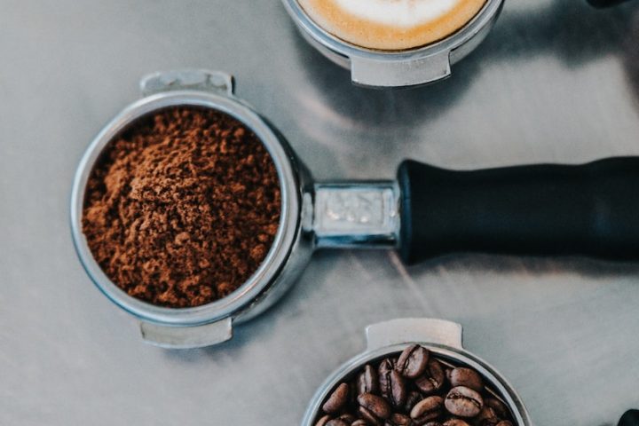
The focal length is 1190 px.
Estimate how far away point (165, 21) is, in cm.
39.0
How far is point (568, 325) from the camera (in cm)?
37.0
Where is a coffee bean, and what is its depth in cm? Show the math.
Pixel: (395, 390)
Edge pixels: (392, 370), (398, 407)
Size in pixels = √((398 − 392)² + (407 − 370)²) = 37 px
Actual size ≈ 1.1 cm
Distance from the camera = focal length × actual size / size in pixels = 1190 × 1.1 / 37 = 35.4 cm
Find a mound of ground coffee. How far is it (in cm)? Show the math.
Pixel: (182, 208)
Edge pixels: (120, 286), (244, 126)
Size in pixels = √((244 − 120)² + (286 − 126)²) = 202 px
Actual size ≈ 5.9 cm
Distance from the camera = focal length × actual size / size in pixels = 1190 × 5.9 / 202 = 34.8 cm
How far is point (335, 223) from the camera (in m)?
0.352
